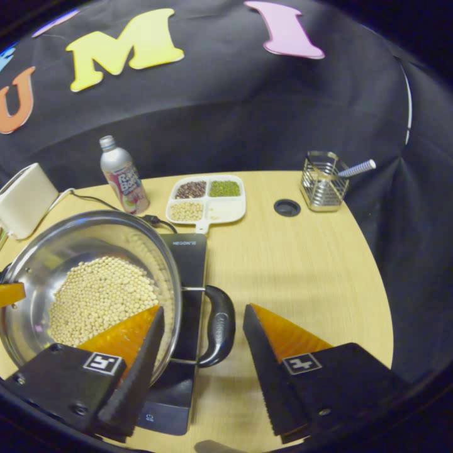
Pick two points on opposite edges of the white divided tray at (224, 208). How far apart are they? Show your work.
Real size ≈ 16.5 cm
Opposite edges: (167, 204), (245, 204)
Size in pixels = 245 - 167 = 78 px
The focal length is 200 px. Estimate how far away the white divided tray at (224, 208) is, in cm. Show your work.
Depth = focal length · real size / size in pixels = 200 · 16.5 / 78 = 42.3 cm
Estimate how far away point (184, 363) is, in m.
0.175
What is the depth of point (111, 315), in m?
0.204
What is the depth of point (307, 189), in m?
0.358
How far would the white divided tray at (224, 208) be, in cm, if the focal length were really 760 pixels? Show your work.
Depth = focal length · real size / size in pixels = 760 · 16.5 / 78 = 160.8 cm
